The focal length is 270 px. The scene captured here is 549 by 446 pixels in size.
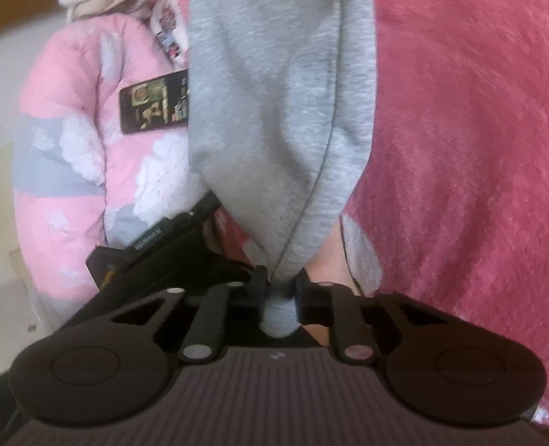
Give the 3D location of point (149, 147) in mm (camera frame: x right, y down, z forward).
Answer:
(-186, -111, 368)

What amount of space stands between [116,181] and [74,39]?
0.812 ft

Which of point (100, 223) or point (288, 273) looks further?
point (100, 223)

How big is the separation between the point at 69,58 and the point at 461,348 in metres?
0.489

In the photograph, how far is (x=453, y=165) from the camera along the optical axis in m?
0.102

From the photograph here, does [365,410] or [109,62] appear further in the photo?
[109,62]

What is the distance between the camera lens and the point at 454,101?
0.090 m

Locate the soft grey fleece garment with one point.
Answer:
(273, 102)

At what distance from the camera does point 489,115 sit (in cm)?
7.9

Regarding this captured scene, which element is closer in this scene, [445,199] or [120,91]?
[445,199]

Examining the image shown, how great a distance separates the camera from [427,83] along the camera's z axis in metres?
0.097

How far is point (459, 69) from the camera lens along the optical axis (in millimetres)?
81

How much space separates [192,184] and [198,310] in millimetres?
332

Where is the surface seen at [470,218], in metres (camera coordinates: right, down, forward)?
(0.088, -0.001, 0.101)

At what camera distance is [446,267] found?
0.119m

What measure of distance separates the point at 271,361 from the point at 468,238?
104 millimetres

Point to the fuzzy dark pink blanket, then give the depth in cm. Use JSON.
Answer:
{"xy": [474, 135], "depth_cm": 8.8}

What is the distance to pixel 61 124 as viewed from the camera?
0.292m

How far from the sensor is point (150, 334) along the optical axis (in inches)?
2.43
